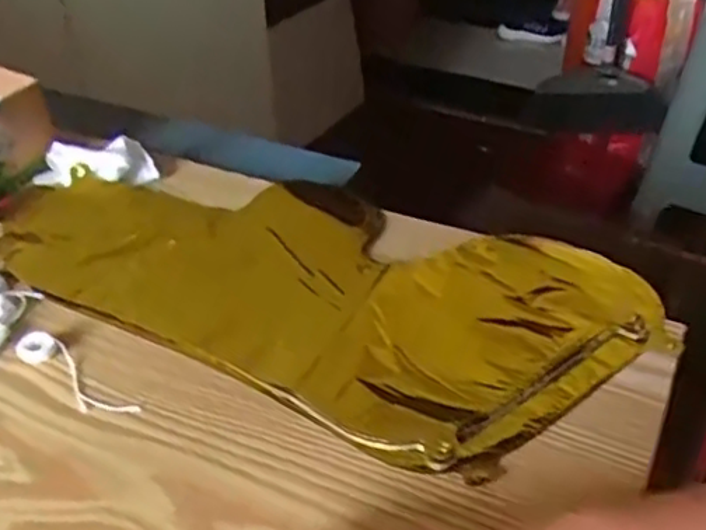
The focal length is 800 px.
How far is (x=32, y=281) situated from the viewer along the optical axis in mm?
541

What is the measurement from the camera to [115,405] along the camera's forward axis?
1.466 ft

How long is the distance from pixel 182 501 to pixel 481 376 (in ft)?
0.57

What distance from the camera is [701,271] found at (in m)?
1.03

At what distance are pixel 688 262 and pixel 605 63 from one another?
1.24 metres

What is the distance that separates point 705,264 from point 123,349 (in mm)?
794

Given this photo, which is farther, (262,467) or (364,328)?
(364,328)

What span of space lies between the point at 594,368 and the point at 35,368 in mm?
326

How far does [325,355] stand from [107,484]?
5.43 inches

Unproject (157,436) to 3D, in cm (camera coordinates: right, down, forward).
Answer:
(-10.4, 9.1, 42.8)

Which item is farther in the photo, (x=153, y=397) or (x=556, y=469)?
(x=153, y=397)

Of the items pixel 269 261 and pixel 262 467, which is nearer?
pixel 262 467

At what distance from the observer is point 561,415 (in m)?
0.43

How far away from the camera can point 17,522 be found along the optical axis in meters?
0.39

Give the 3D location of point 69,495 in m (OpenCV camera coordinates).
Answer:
(-0.141, 0.114, 0.399)

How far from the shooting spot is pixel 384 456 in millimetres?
411

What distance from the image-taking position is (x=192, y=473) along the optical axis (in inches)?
16.08

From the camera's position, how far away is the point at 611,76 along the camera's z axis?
2.13 m

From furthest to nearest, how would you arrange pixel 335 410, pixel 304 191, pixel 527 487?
pixel 304 191 → pixel 335 410 → pixel 527 487

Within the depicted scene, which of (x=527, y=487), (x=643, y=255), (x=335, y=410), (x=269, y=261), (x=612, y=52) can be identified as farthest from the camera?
(x=612, y=52)

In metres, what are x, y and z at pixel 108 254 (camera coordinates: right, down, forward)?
(-0.172, -0.007, 0.567)

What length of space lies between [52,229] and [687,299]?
82.6 centimetres

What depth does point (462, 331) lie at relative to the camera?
1.543 feet
